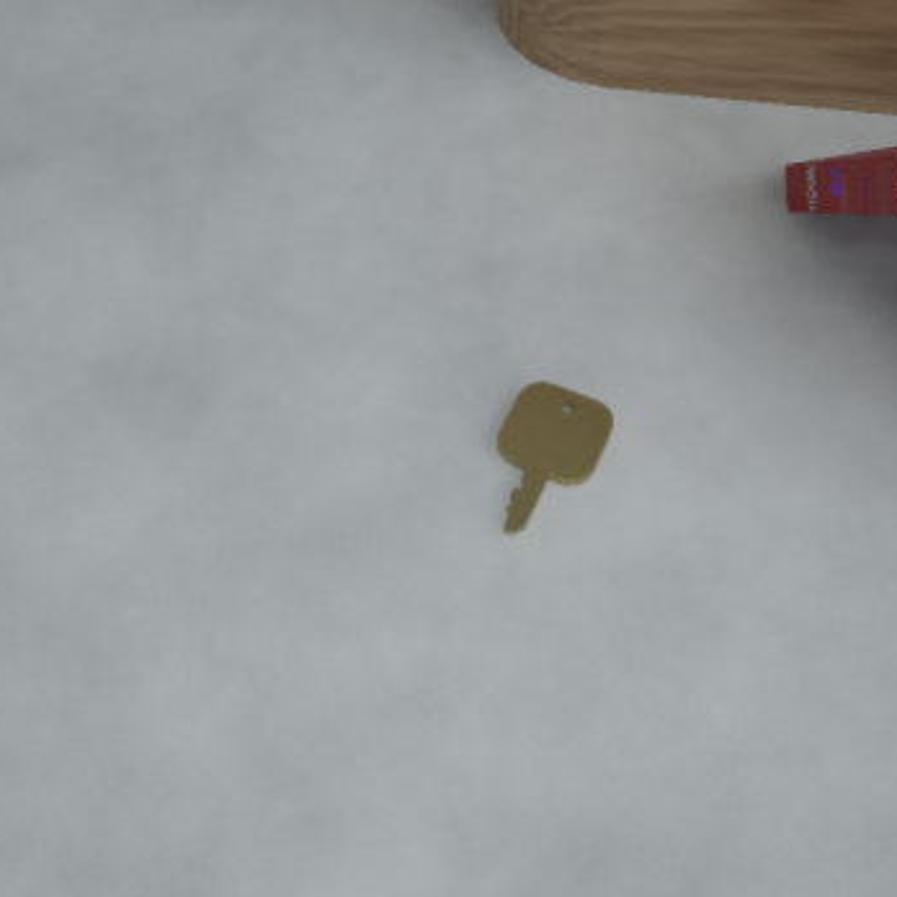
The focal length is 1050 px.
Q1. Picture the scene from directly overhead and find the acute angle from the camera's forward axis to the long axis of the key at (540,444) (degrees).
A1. 24

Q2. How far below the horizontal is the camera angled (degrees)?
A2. 58

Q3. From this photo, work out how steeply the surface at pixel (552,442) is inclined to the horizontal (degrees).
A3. 0

